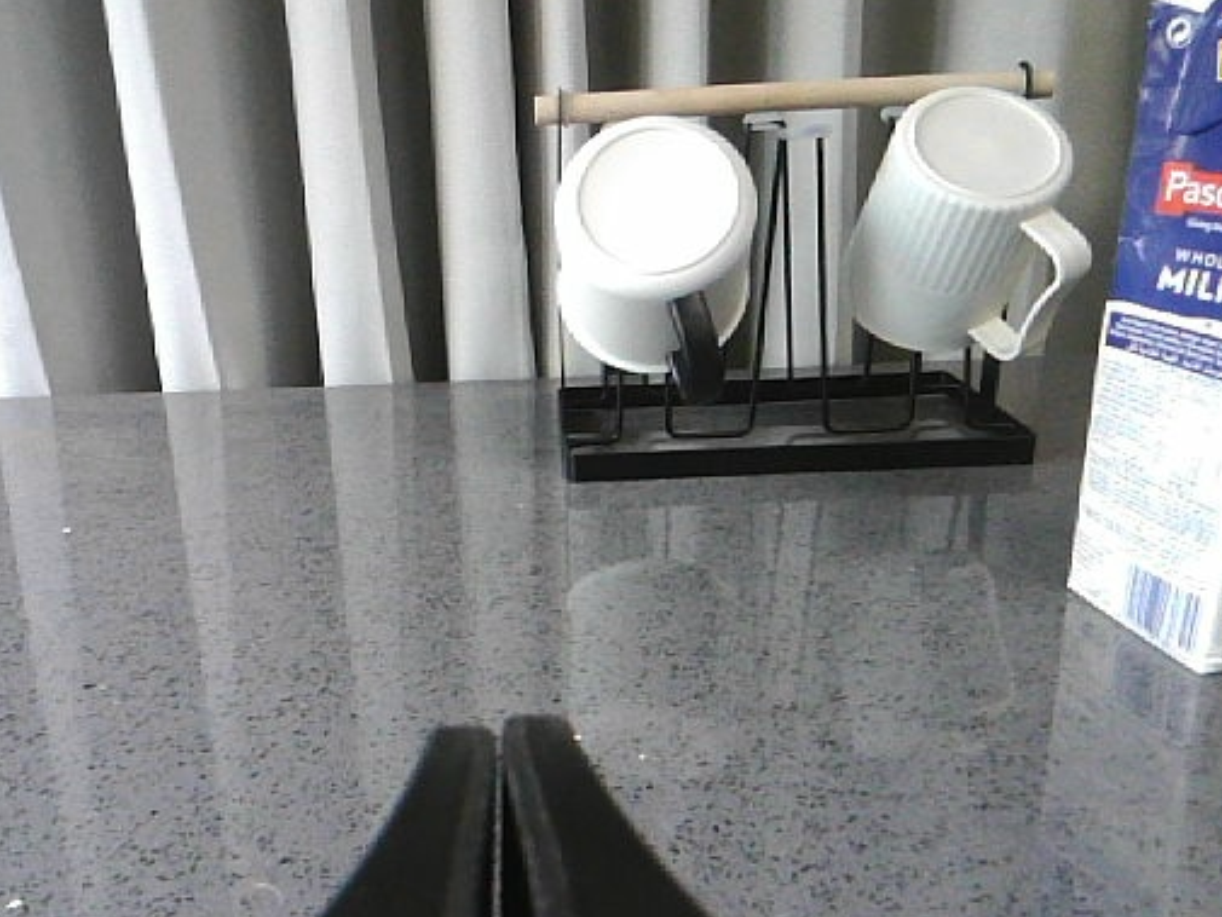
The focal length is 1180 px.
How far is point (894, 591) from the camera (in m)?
0.438
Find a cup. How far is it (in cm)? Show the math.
Location: (954, 226)
Edges: (871, 186), (1084, 272)
Span in pixels = √((1084 − 871)² + (272 − 186)²) = 230 px
Physical span ≈ 9.7 cm
Distance = focal length × physical span ÷ span in pixels = 1180 × 9.7 ÷ 230 = 49.8 cm
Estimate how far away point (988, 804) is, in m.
0.316
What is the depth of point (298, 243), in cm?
76.9
